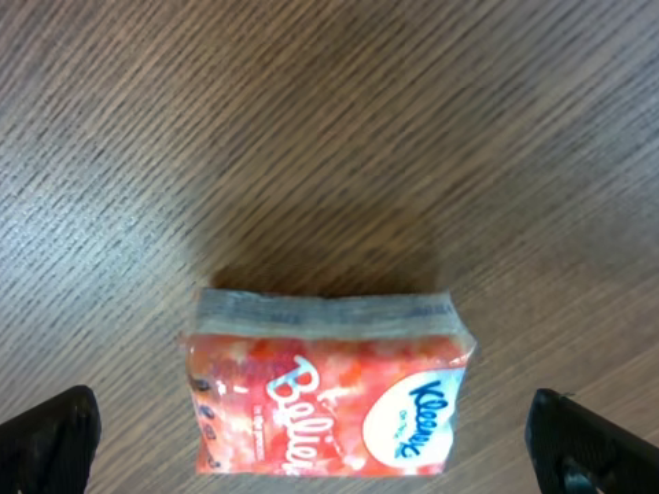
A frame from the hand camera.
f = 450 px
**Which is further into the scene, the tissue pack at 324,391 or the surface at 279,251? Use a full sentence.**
Of the tissue pack at 324,391 and the surface at 279,251, the one with the larger depth is the surface at 279,251.

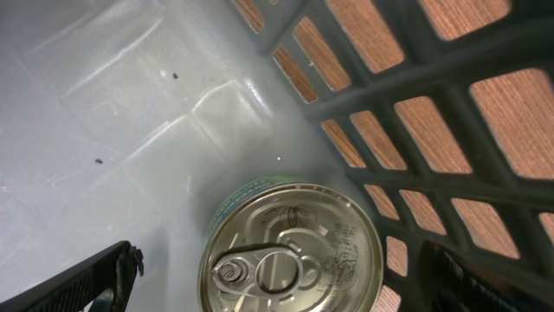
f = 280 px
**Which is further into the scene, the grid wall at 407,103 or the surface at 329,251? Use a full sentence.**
Of the grid wall at 407,103 and the surface at 329,251, the one with the larger depth is the surface at 329,251.

